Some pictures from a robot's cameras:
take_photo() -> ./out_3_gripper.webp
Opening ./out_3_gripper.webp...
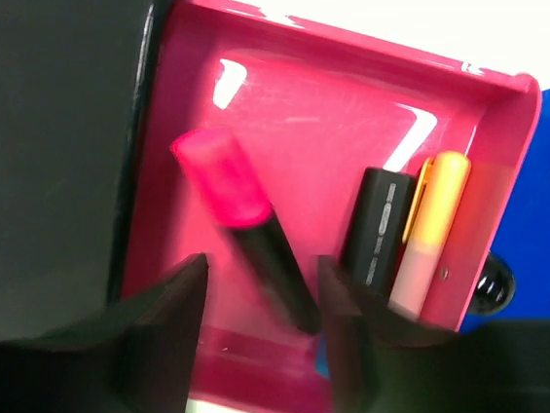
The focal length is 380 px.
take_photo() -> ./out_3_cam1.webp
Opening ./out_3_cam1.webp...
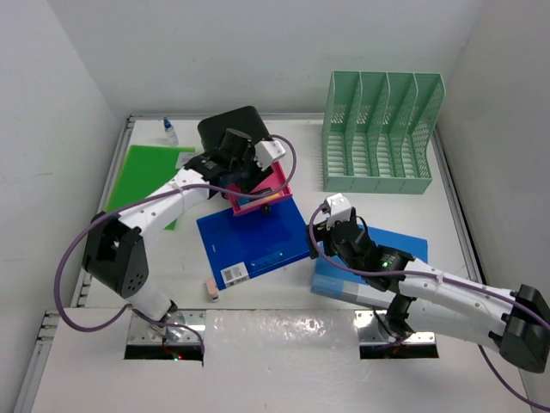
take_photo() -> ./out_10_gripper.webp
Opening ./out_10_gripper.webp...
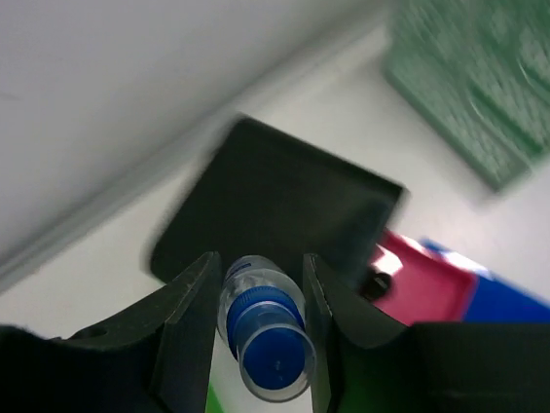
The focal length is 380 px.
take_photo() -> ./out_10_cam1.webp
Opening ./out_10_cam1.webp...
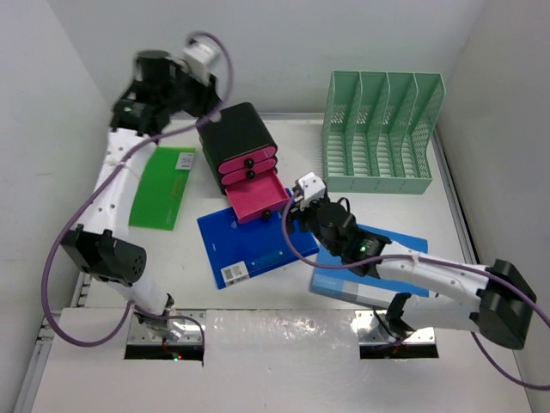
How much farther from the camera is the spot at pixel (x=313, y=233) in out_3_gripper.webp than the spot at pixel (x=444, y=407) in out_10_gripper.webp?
14.8 centimeters
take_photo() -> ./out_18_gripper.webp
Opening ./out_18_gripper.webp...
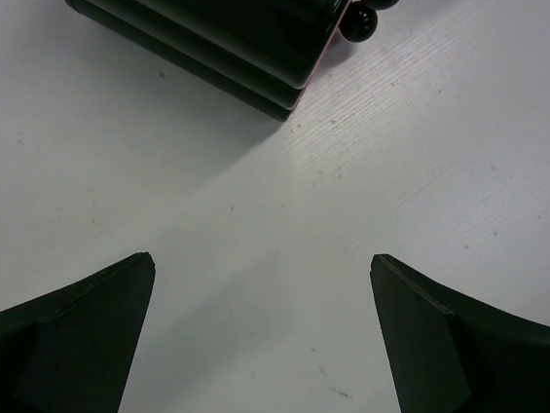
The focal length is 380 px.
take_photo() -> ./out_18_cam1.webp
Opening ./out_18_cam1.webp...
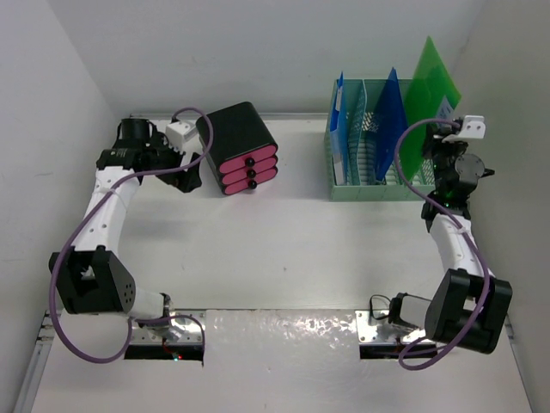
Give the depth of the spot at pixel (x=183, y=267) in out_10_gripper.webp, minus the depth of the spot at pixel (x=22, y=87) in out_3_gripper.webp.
19.2 centimeters
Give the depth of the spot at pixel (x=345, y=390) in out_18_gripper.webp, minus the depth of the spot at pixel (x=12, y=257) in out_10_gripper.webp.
-23.6 centimeters
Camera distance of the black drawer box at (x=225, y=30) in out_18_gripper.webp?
about 18.0 centimeters
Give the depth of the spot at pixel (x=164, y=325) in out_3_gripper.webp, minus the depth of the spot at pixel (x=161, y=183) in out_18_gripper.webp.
-25.2 centimeters
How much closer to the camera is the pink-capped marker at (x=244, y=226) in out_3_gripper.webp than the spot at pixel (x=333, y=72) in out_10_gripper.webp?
46.1 centimeters
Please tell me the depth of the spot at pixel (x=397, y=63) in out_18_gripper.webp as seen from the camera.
about 34.0 centimeters
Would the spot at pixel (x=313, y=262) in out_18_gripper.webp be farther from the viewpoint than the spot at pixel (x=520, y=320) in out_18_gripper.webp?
yep
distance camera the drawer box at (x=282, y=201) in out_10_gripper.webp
about 35.1 centimeters
